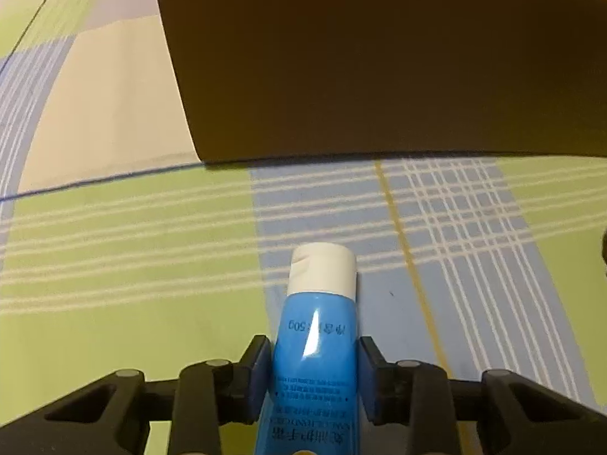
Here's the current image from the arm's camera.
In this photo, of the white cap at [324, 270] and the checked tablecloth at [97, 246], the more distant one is the checked tablecloth.
